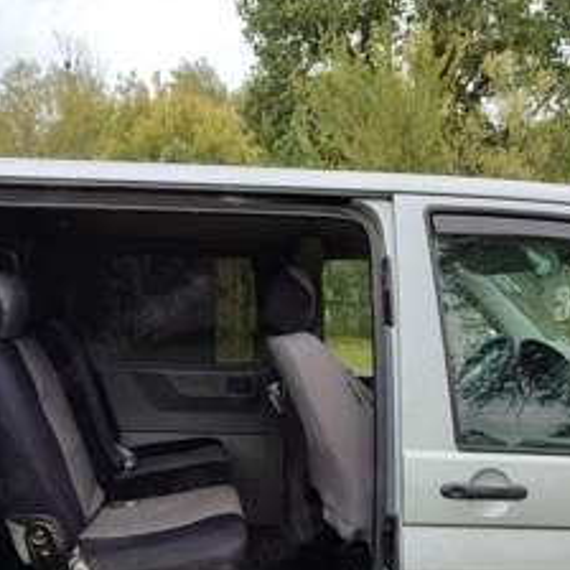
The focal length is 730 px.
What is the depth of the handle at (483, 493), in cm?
177.1
